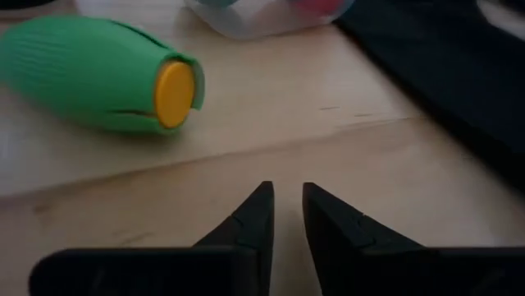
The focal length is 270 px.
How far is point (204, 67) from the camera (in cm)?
17.0
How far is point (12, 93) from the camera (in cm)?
12.7
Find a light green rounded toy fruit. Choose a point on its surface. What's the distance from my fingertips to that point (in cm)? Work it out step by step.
Where the fingertips would meet: pixel (288, 197), depth: about 11.0 cm
Light green rounded toy fruit: pixel (86, 66), depth: about 10.0 cm
Forward = object depth - fingertip depth = 10.0 - 11.0 = -1.0 cm
Right of the fingertips: about -7.8 cm
Down from the fingertips: about -5.1 cm
Total distance = sqrt(forward^2 + right^2 + down^2) = sqrt((-1.0)^2 + (-7.8)^2 + (-5.1)^2) = 9.4 cm
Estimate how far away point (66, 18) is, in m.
0.109
